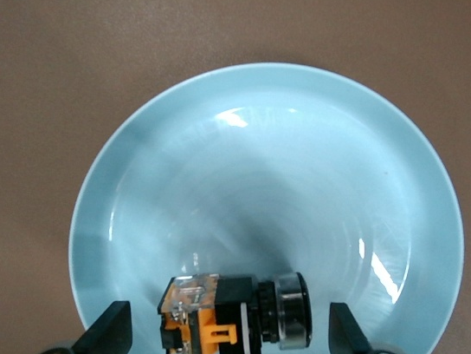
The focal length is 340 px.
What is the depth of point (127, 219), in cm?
16.6
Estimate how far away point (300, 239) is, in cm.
17.3
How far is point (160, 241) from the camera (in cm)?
17.1
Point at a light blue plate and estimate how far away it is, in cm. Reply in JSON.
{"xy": [268, 168], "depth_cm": 16.6}
